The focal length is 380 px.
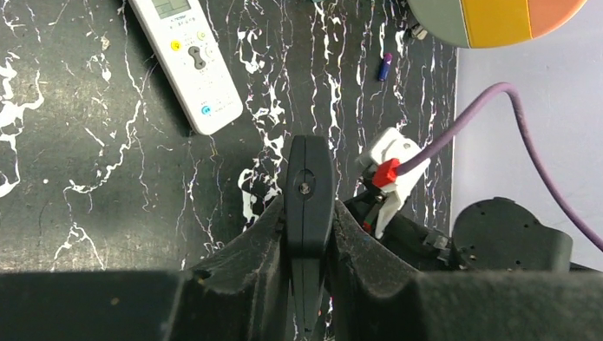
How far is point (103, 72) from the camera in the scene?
0.26m

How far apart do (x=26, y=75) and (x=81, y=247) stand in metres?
0.12

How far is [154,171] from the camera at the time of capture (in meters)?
0.30

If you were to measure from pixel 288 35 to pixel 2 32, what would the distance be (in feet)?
0.80

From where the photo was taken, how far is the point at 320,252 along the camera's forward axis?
0.338 ft

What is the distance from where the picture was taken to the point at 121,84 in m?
0.27

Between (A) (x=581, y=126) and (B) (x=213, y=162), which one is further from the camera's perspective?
(A) (x=581, y=126)

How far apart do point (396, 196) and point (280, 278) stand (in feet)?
0.71

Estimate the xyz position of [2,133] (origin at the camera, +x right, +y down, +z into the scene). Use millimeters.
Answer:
(-177, -22, 226)

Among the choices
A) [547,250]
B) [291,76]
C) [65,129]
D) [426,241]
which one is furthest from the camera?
[291,76]

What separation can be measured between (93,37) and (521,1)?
1.598 ft

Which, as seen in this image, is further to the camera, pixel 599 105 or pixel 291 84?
pixel 599 105

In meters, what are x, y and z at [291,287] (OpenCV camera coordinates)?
(-0.003, 0.036, 0.117)

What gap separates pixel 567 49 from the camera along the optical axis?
672mm

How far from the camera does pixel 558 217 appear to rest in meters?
0.68

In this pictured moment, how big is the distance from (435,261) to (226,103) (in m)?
0.22

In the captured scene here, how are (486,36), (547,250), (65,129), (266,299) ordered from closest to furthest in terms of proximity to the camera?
(266,299), (547,250), (65,129), (486,36)

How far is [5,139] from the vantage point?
22.7 centimetres

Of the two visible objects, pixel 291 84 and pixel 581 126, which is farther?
pixel 581 126

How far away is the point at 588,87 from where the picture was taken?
2.126ft

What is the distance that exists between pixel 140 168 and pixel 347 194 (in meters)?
0.27

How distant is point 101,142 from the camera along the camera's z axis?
0.27 meters

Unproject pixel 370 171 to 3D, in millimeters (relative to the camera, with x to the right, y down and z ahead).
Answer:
(52, 1, 283)
